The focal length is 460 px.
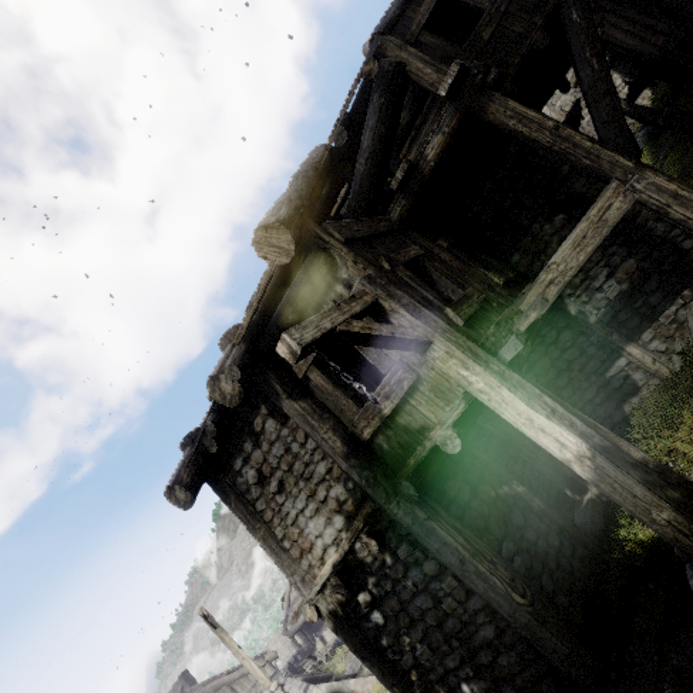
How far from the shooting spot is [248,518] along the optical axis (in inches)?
314

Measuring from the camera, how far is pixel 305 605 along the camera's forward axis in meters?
7.53

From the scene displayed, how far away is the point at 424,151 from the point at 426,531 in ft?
18.8

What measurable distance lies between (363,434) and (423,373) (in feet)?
4.31

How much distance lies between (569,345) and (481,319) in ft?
12.4

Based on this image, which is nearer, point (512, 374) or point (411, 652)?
point (512, 374)

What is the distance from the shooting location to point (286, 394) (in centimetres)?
675

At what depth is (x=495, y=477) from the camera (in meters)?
7.45

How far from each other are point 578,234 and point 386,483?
178 inches

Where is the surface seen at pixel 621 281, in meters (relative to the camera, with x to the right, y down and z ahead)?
(5.13, -1.24, 8.38)

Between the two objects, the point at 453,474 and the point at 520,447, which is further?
the point at 520,447

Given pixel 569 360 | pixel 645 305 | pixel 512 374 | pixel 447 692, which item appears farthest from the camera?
pixel 569 360

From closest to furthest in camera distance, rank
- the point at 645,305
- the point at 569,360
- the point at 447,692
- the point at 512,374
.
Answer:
the point at 512,374 → the point at 447,692 → the point at 645,305 → the point at 569,360

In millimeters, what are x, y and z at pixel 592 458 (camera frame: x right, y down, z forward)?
(2027, 914, 3795)

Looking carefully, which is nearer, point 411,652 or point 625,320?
point 411,652

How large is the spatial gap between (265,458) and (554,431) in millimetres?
4962

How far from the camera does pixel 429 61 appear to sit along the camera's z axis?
693 cm

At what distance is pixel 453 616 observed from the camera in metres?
6.35

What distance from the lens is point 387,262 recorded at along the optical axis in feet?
20.4

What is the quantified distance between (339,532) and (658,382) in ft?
21.5

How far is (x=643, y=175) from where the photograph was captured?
19.7 feet

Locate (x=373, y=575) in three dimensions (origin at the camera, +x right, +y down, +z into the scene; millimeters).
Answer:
(400, 3344, 6929)

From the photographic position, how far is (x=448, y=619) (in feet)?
21.0
